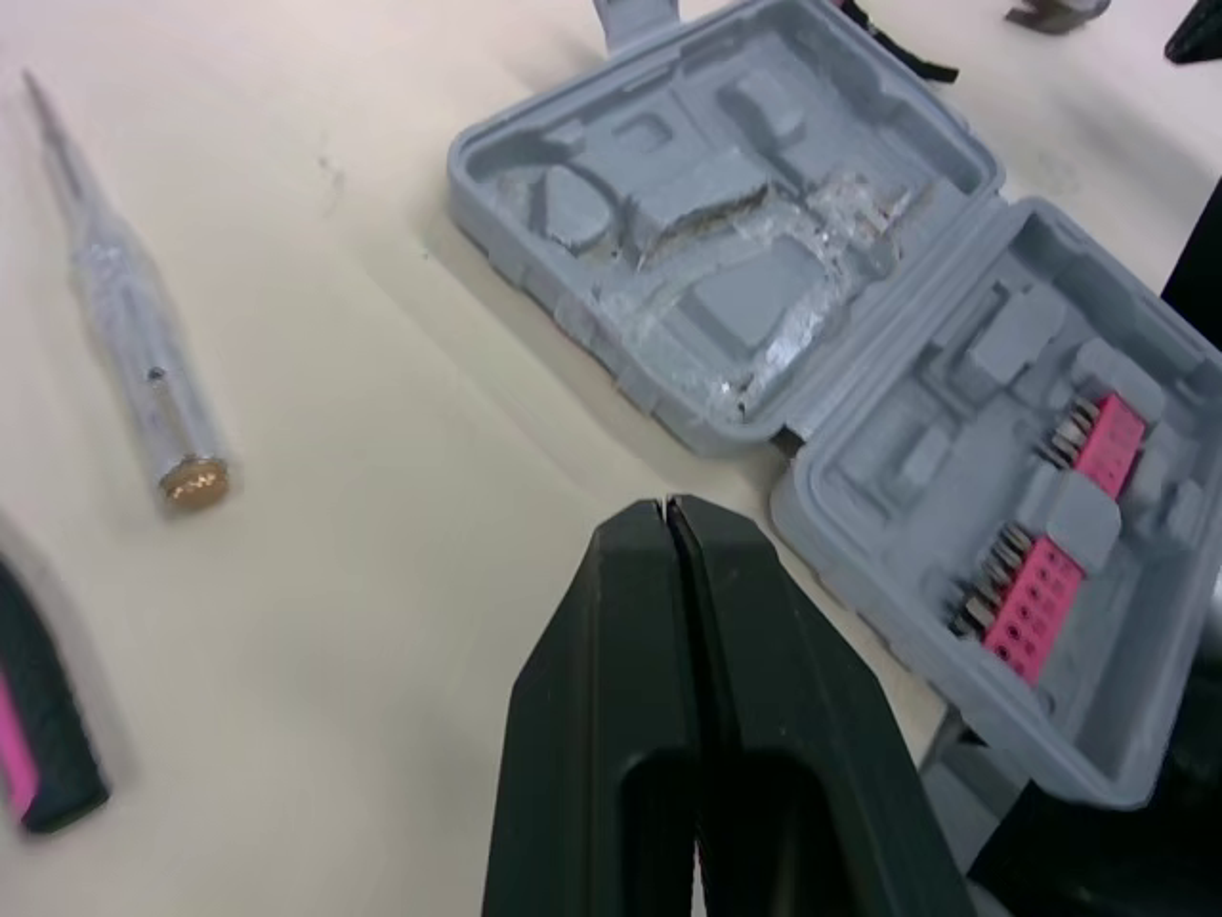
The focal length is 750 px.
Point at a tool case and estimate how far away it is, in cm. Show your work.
Location: (745, 211)
Opposite edges: (604, 65), (1196, 640)
Apparent span = sqrt((1196 - 604)^2 + (640 - 65)^2) = 825 px
Actual span ≈ 25.0 cm
Depth = focal length * actual span / apparent span = 750 * 25.0 / 825 = 22.7 cm
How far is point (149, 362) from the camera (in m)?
0.168
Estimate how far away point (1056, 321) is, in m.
0.261
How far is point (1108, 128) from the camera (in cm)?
38.4
